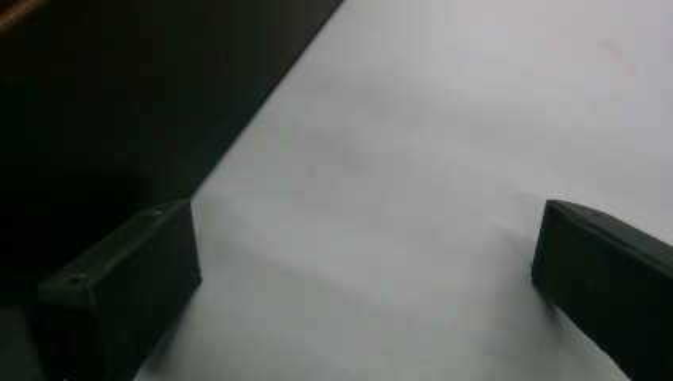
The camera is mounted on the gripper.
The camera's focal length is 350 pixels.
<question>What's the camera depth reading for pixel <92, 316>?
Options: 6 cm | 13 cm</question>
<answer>6 cm</answer>
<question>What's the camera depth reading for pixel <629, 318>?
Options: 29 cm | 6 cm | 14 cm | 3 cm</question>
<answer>6 cm</answer>
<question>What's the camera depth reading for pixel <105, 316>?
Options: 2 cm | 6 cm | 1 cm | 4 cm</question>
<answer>6 cm</answer>
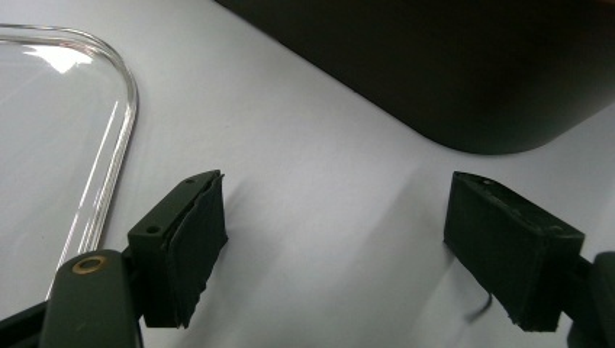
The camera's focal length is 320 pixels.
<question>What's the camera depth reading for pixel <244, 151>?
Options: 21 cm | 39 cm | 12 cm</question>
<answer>12 cm</answer>
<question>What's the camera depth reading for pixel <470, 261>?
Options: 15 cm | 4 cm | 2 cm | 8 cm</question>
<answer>8 cm</answer>
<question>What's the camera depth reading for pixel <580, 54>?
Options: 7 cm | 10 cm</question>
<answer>7 cm</answer>
